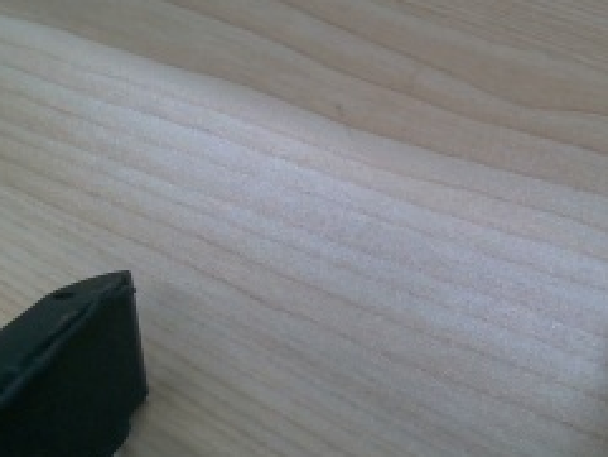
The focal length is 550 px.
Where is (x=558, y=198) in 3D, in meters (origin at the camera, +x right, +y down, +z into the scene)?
(0.053, -0.006, 0.110)

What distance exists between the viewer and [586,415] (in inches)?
3.51

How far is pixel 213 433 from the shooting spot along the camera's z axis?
3.72 inches

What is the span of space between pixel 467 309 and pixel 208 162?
0.063 meters

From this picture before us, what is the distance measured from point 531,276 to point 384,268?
0.028 m

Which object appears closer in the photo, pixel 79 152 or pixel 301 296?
pixel 301 296

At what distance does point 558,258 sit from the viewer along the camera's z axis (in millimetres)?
103

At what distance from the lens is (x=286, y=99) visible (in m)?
0.129

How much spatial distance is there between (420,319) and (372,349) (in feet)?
0.035

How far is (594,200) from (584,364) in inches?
1.40

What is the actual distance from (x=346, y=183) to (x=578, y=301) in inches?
2.05

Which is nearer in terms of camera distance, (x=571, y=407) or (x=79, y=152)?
(x=571, y=407)

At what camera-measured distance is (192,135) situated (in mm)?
126

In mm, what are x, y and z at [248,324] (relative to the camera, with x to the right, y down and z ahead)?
(-10, 18, 103)

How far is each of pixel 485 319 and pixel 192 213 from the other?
6.2 cm

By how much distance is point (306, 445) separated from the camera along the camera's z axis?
92mm

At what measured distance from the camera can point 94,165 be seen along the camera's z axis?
125 mm

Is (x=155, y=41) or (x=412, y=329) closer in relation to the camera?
(x=412, y=329)

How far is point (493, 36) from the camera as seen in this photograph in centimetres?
13.3

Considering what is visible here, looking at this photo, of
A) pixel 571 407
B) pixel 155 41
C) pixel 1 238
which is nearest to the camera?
pixel 571 407

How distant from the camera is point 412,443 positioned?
3.55 inches

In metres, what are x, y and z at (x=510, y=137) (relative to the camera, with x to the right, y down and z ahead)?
(0.046, -0.020, 0.118)

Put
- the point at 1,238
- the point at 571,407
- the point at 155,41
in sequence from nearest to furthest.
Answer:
the point at 571,407, the point at 1,238, the point at 155,41
